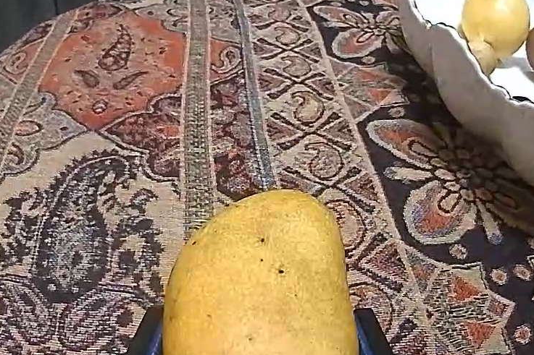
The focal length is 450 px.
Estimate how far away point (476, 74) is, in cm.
16.9
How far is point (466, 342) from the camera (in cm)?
14.9
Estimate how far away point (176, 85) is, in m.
0.24
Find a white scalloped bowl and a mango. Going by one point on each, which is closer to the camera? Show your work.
White scalloped bowl: at (490, 110), depth ≈ 17.4 cm
Mango: at (261, 354), depth ≈ 8.8 cm
Comparison: 8.8 < 17.4
Closer: mango
